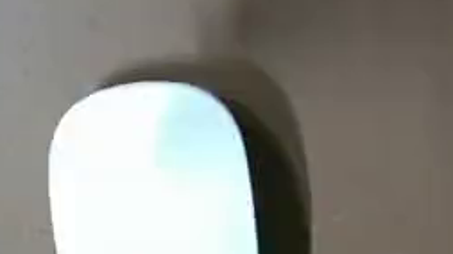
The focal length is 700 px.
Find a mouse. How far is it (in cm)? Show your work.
Position in the image: (149, 163)
Edge pixels: (56, 248), (255, 228)
Span in pixels = sqrt((255 - 56)^2 + (248 - 228)^2) = 200 px
Actual span: about 6.0 cm
Distance from the camera = focal length * actual span / span in pixels = 700 * 6.0 / 200 = 21.0 cm
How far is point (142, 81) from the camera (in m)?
0.20
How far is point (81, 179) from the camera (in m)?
0.20
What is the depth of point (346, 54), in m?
0.20
